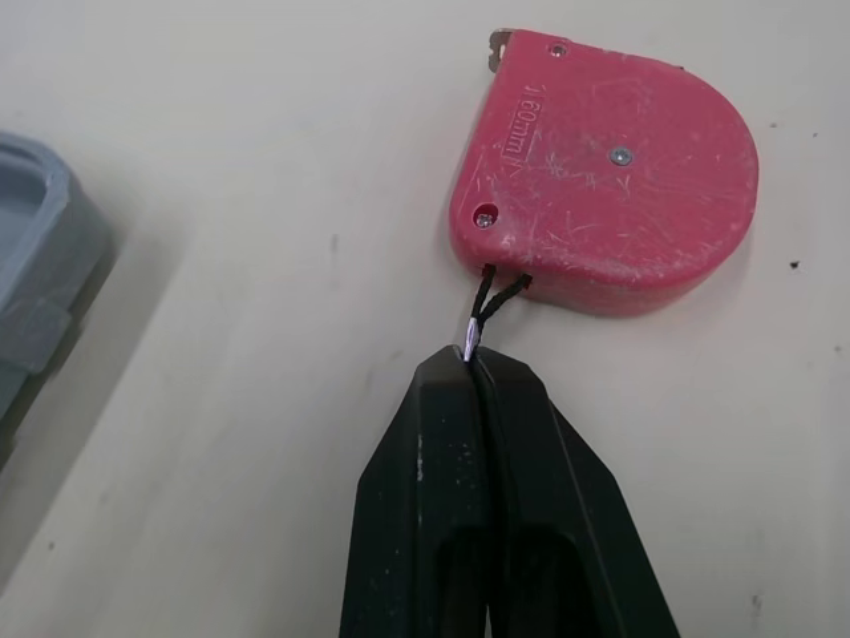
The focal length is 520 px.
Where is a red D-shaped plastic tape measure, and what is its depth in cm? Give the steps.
Location: (604, 174)
Opposite edges: (468, 147), (750, 220)
Size in pixels = √((750 − 468)² + (220 − 147)²) = 291 px
Actual size ≈ 5.6 cm
Depth = focal length × actual size / size in pixels = 520 × 5.6 / 291 = 10.0 cm
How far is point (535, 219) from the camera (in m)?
0.098
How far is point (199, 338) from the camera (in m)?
0.108
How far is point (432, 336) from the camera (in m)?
0.107
